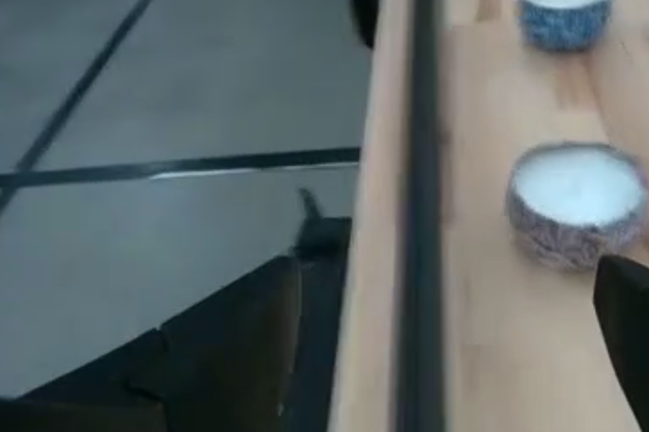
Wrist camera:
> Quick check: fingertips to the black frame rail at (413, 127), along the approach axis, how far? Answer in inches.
9.5
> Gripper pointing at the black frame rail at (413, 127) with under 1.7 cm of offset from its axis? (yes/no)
No.
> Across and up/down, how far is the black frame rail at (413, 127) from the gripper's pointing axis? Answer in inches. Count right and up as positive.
-0.1, -1.2
